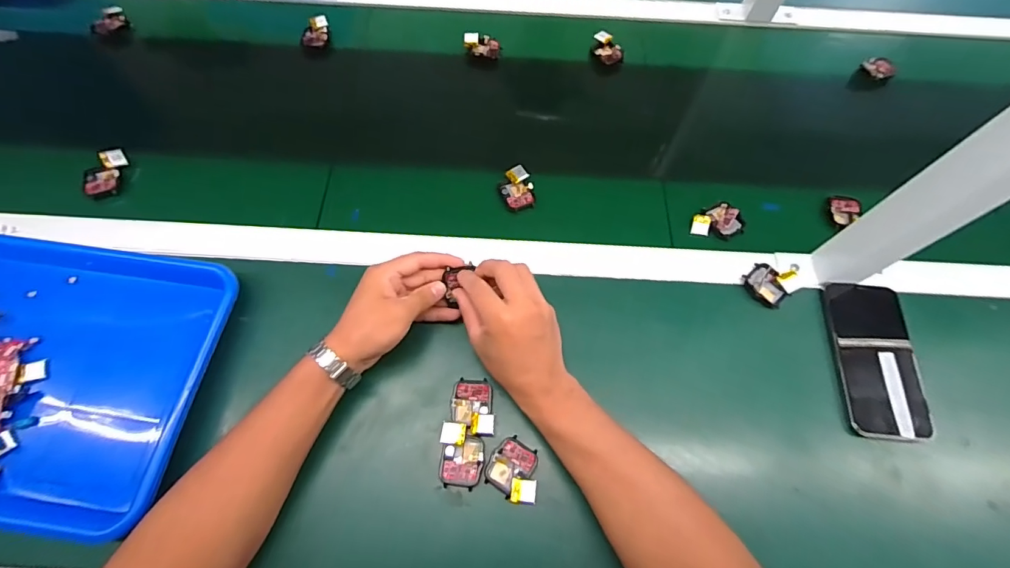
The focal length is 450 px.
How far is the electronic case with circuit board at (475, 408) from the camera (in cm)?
42.9
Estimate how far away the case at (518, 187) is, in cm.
52.7
